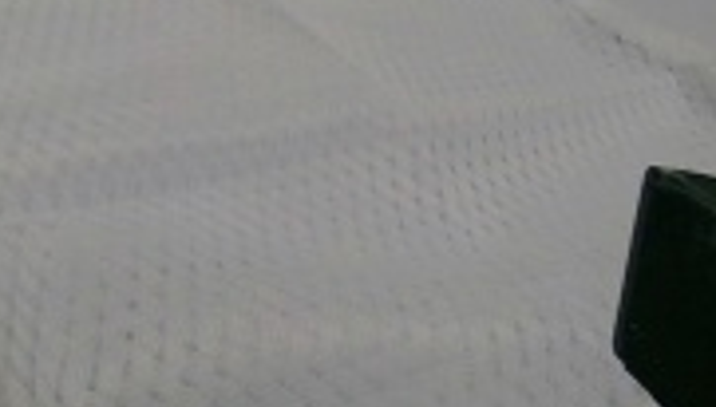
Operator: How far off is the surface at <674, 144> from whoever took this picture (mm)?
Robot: 314 mm or so.
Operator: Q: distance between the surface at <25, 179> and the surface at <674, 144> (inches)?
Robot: That's roughly 8 in.
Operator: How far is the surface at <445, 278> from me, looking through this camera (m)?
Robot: It's 0.23 m away.
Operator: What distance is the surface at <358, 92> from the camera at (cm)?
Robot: Roughly 28 cm from the viewpoint.
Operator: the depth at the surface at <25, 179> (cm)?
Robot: I'd estimate 21 cm.
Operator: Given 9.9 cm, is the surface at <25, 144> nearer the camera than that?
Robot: No
